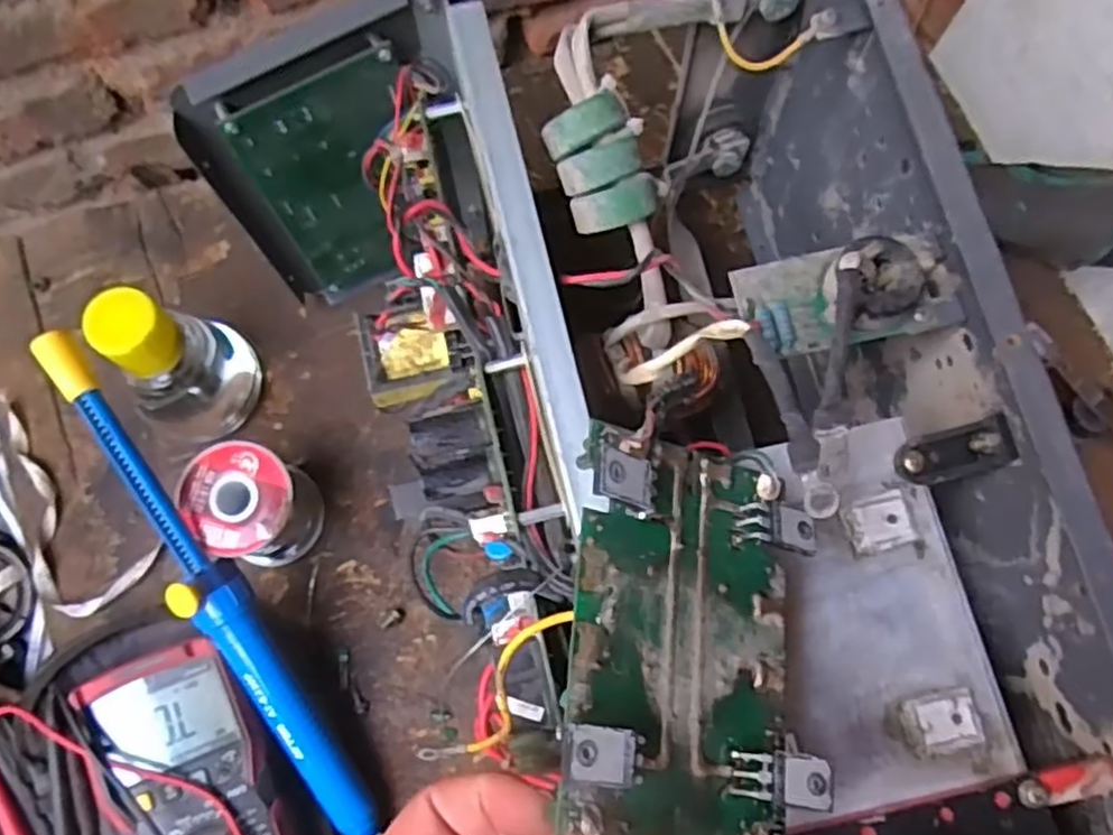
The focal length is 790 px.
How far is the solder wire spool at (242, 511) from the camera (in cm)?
46.6
